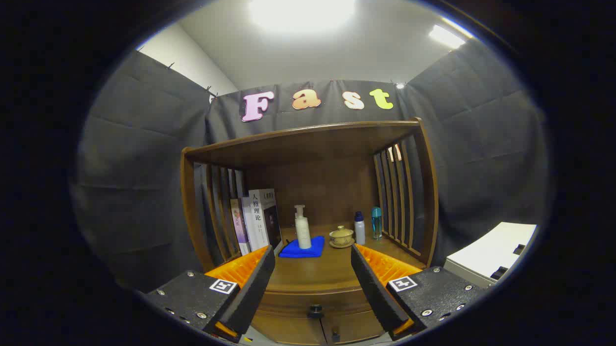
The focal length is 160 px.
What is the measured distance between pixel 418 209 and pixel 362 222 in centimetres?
80.5

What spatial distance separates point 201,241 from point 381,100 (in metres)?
1.541

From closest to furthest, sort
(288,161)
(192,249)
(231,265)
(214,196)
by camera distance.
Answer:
(231,265) → (214,196) → (288,161) → (192,249)

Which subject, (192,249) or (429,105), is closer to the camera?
(192,249)

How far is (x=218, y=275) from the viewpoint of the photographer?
0.244 feet

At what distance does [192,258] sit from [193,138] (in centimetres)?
91.2

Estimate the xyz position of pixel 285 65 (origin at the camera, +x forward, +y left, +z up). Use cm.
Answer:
(172.8, 30.7, 170.7)

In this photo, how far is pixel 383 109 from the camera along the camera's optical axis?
3.742ft

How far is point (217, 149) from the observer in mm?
306

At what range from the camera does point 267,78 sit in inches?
77.89

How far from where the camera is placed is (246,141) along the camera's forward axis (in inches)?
11.64

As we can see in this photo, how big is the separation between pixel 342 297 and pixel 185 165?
48.7 centimetres

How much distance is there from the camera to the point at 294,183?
0.626 metres

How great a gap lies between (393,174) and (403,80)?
2120 mm

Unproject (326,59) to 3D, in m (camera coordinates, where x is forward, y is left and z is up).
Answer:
(1.592, -0.238, 1.716)

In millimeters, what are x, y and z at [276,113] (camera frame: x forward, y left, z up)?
(1106, 229, 510)

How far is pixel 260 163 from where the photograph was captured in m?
0.545

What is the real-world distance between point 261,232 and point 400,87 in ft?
5.729

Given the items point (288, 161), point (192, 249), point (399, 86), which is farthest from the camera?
point (399, 86)

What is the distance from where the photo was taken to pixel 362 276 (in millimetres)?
94

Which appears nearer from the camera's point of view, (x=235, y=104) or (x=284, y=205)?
(x=284, y=205)

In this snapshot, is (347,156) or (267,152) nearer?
(267,152)

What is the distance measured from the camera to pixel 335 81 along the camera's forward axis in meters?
1.181
